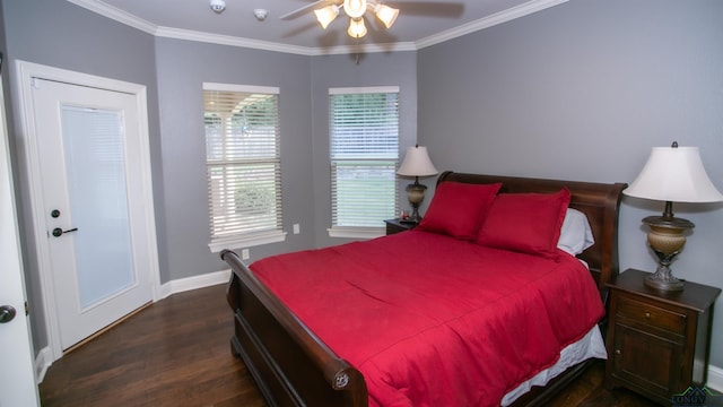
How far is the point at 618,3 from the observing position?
8.59 feet

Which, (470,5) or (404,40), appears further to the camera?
(404,40)

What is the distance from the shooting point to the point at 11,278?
4.00ft

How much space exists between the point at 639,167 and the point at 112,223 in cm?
416

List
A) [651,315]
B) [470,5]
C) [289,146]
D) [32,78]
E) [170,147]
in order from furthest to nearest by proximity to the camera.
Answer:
1. [289,146]
2. [170,147]
3. [470,5]
4. [32,78]
5. [651,315]

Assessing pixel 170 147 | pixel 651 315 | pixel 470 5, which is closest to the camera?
pixel 651 315

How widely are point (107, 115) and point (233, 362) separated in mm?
2276

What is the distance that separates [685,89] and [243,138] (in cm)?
381

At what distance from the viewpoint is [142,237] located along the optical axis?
3.56 metres

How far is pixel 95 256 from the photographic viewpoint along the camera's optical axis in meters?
3.09

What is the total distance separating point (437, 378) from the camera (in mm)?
1543

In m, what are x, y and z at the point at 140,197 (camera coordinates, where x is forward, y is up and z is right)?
(3.50, 0.06, -2.07)

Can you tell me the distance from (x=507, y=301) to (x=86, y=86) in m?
3.40

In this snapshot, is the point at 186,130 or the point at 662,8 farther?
the point at 186,130

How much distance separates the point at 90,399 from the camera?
2.30 m

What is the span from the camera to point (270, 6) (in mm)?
3096

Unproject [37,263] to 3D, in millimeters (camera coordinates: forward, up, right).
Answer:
(2598, -421, -2252)

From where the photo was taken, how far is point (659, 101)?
2459 millimetres

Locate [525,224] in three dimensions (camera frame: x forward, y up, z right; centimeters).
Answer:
(270, -15, 119)

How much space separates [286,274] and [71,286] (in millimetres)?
1810

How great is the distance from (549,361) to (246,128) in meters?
3.57

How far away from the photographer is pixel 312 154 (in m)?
4.62

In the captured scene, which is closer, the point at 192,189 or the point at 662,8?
the point at 662,8
